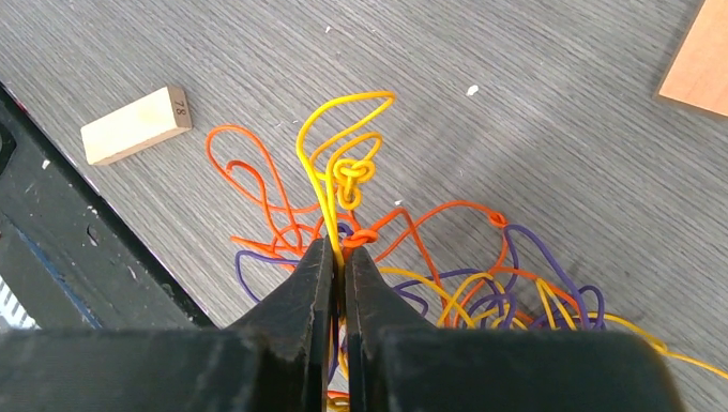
Input: Give me the range from the camera to the point at (105, 231). In cm, please.
Output: 29.8 centimetres, roughly.
Input: What depth does the camera see the point at (263, 218) at, in cm?
Output: It's 25.4 centimetres away.
Input: Of the point at (266, 280) and the point at (557, 299), which sits deeper in the scene?
Output: The point at (266, 280) is farther.
Input: Compute the depth of the point at (359, 292) in camera coordinates. In cm, please.
Output: 9.9 centimetres or so.
